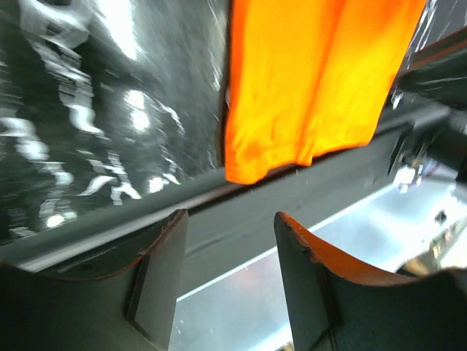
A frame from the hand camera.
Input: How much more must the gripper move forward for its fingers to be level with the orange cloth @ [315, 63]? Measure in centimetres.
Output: 15.2 cm
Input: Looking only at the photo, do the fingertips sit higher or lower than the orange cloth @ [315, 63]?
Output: lower
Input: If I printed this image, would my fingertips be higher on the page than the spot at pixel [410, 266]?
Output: yes
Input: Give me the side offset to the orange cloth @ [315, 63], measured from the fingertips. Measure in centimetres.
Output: right by 7.1 cm
